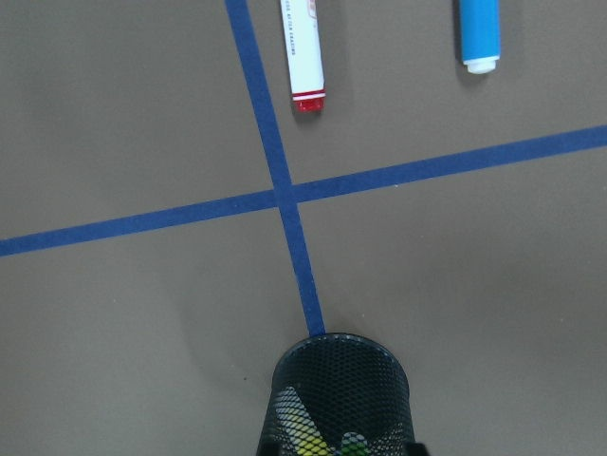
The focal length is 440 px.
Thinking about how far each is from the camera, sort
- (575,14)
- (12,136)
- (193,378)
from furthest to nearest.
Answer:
(193,378), (12,136), (575,14)

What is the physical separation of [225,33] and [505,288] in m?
0.20

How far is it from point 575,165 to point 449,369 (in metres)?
0.13

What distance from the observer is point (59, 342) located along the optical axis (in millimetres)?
280

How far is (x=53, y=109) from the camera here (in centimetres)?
23.1

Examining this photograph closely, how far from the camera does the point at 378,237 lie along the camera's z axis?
23.4cm

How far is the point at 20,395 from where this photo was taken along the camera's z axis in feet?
0.98

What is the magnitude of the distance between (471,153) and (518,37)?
2.14 inches

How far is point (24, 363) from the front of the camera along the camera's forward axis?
0.29 metres

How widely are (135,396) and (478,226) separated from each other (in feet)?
0.78

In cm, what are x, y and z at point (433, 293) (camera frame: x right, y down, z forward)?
(7.2, 3.7, 24.1)

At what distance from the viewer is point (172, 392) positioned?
283mm

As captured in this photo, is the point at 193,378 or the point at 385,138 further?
the point at 193,378

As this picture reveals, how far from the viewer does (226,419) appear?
285 millimetres

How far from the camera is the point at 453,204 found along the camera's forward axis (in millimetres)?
224

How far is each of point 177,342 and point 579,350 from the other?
0.761 feet

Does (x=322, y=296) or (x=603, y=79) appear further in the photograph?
(x=322, y=296)

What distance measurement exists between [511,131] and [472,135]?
1.8 centimetres

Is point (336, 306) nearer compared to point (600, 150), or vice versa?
point (600, 150)

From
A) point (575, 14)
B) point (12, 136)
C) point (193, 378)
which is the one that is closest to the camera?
point (575, 14)

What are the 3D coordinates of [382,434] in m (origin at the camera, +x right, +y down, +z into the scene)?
(0.036, 0.094, 0.197)

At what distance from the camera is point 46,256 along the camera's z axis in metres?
0.26

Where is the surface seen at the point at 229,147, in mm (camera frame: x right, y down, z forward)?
(-38, -41, 227)
